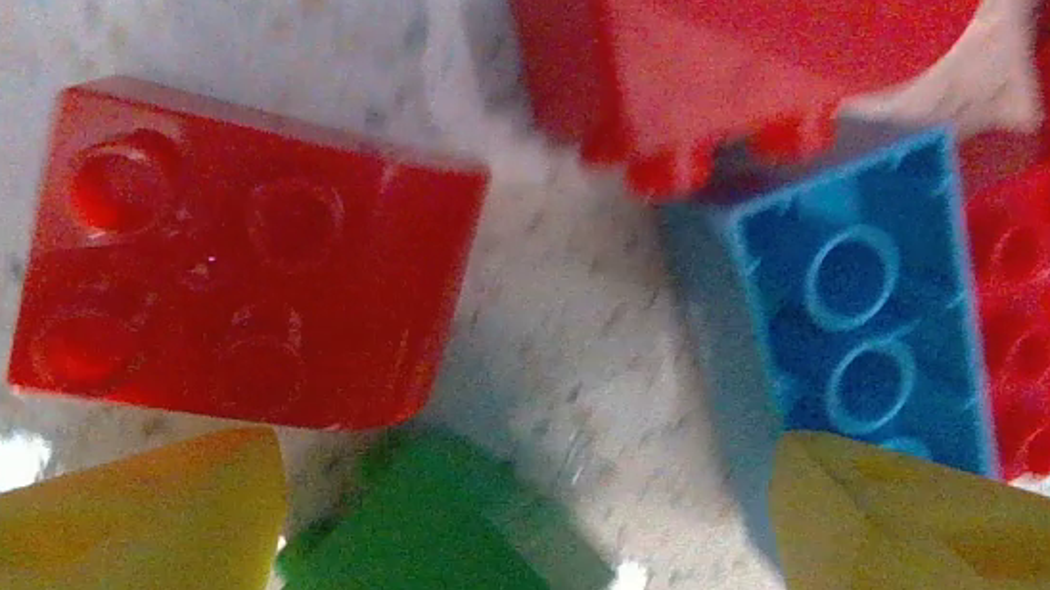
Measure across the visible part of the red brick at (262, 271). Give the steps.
Real span ≈ 4.3 cm
Endpoints: (32, 228), (454, 307)
Apparent span = √((454 − 32)² + (307 − 228)²) = 429 px
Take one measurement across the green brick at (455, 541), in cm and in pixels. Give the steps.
Real span ≈ 4.1 cm
Endpoints: (292, 541), (583, 541)
Apparent span = 583 − 292 = 291 px
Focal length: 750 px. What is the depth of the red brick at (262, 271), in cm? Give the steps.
Depth = focal length × real span / apparent span = 750 × 4.3 / 429 = 7.5 cm
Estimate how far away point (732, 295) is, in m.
0.098
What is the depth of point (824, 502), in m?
0.078
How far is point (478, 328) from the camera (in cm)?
10.6
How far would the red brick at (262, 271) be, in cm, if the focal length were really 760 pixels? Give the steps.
Depth = focal length × real span / apparent span = 760 × 4.3 / 429 = 7.6 cm
